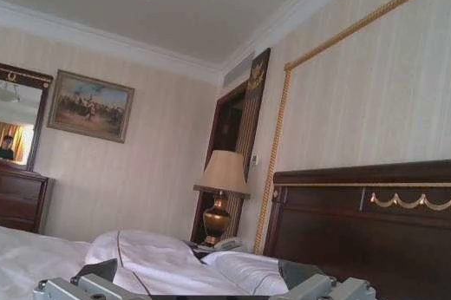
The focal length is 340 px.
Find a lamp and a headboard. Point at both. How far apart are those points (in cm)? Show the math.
Lamp: pixel (224, 174), depth ≈ 239.7 cm
Headboard: pixel (383, 225), depth ≈ 129.1 cm
Difference across the image ≈ 53.2 cm
Depth difference = 239.7 - 129.1 = 110.6 cm
Total distance = sqrt(difference across the image^2 + depth difference^2) = sqrt(53.2^2 + 110.6^2) = 122.7 cm
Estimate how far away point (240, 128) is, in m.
2.954
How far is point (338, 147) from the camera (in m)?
1.681
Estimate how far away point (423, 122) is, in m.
1.251
